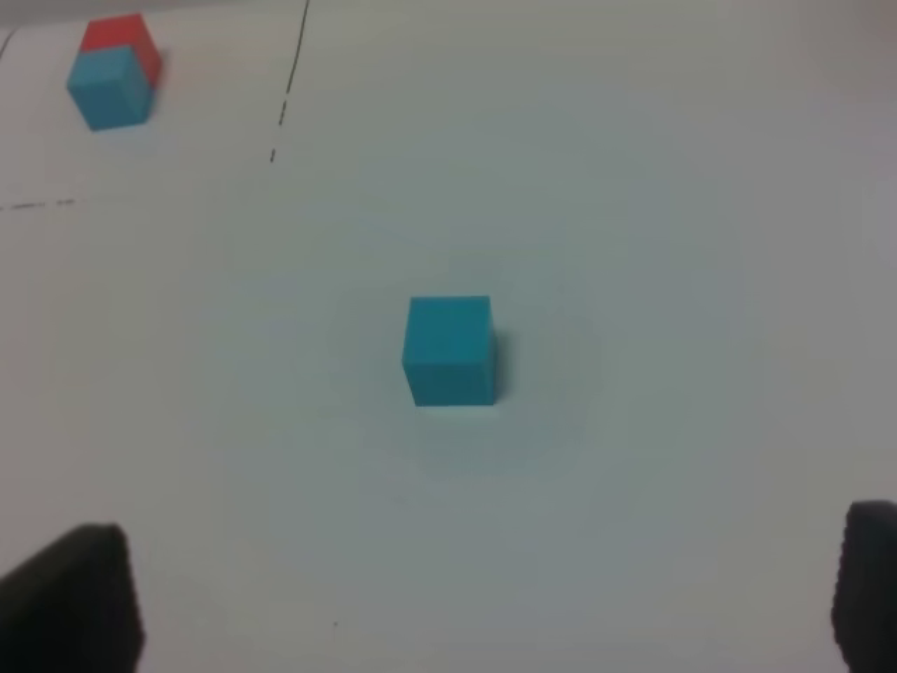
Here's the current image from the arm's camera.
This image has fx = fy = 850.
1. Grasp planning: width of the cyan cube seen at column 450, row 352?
About 44 mm.
